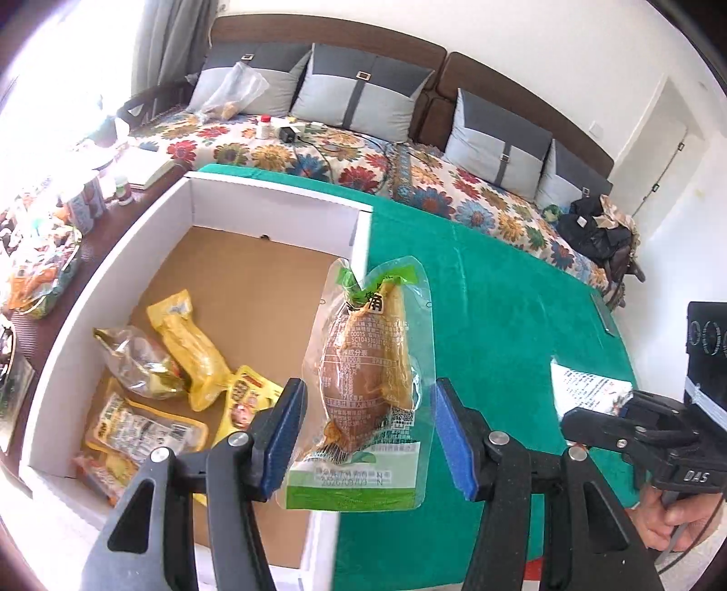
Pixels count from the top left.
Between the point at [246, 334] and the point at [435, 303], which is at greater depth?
That would be the point at [435, 303].
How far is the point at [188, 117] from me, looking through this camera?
Somewhere near 88.9 cm.
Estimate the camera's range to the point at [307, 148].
The depth is 86.2 cm.
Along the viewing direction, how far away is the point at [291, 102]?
Estimated at 101.8 cm.
